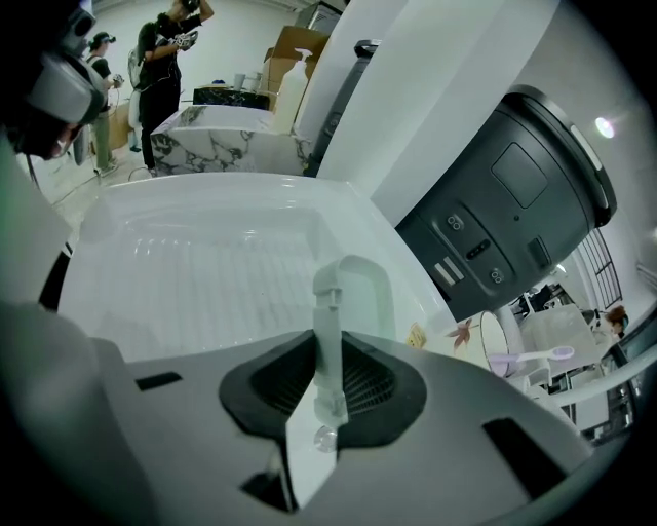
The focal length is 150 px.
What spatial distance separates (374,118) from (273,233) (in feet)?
0.989

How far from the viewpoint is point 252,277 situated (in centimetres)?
19.1

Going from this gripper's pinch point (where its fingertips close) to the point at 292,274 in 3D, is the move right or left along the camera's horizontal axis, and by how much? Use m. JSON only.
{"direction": "left", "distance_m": 0.048}

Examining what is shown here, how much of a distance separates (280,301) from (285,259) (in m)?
0.068

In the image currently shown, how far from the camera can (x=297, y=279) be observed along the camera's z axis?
0.739 ft

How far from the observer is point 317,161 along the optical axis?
0.863m

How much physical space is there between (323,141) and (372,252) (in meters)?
0.868

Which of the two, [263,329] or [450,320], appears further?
[450,320]

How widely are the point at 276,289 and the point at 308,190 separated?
0.177 m

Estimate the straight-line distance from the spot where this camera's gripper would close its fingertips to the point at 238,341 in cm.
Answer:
10.8

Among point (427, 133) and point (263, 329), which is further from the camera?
point (427, 133)

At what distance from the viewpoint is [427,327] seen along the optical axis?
19.1 cm

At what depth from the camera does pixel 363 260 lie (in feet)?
0.465

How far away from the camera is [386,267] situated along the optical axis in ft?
0.744

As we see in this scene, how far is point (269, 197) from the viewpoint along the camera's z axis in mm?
221

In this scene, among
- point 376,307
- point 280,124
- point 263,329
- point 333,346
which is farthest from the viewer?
point 280,124

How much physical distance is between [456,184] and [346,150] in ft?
1.137

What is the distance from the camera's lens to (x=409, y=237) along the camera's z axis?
1.727 ft

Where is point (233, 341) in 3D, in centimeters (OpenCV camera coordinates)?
(-10.5, 9.3, 14.2)

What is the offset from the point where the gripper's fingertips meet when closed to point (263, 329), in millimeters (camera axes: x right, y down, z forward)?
(-70, 32, 59)

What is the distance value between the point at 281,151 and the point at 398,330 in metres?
0.529

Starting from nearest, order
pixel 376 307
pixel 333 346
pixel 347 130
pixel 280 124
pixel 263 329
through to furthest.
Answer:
pixel 333 346 < pixel 376 307 < pixel 263 329 < pixel 347 130 < pixel 280 124

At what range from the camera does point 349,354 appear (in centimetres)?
8.8

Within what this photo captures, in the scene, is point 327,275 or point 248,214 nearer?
point 327,275

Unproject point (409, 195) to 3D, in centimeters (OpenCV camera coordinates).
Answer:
(21.5, -16.6, 37.1)

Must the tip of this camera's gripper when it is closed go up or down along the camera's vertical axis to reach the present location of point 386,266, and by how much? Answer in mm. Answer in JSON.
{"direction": "up", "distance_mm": 39}

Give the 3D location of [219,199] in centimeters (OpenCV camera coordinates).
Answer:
(-15.1, -8.0, 18.1)
